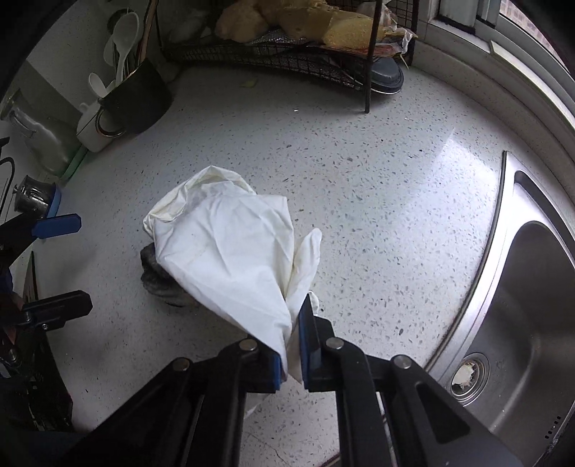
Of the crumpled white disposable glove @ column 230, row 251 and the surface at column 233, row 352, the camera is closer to the surface at column 233, row 352.
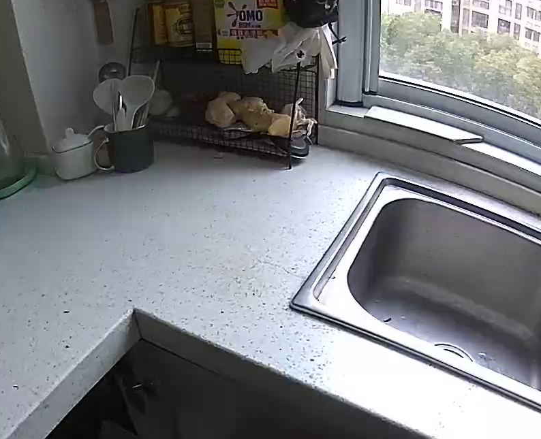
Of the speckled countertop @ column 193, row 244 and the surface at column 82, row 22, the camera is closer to the speckled countertop @ column 193, row 244.
